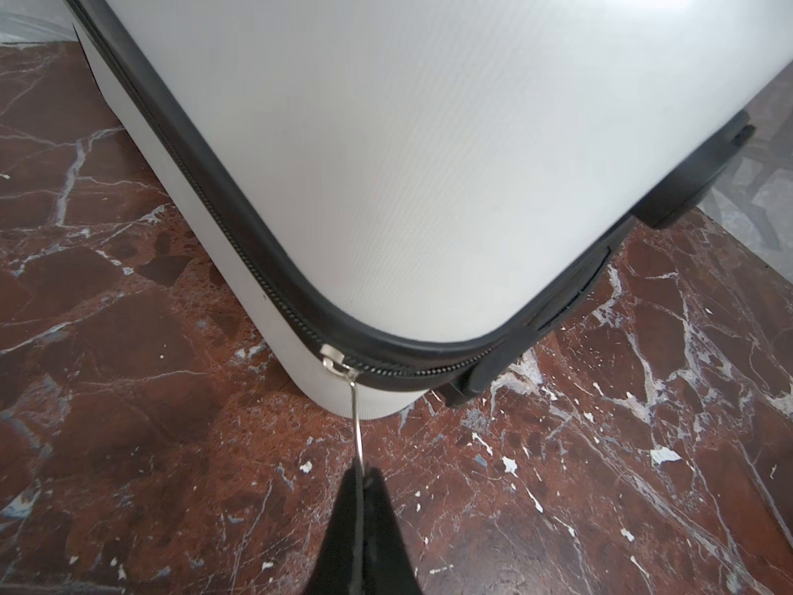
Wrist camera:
Reading the image line by line, starting at the top like a page of text, which of the luggage at (405, 154) or the silver slider at (333, 361) comes earlier?
the luggage
If the photo is trimmed a little at a time from the bottom, which of the silver slider at (333, 361) or the luggage at (405, 154) gets cut off first?
the silver slider
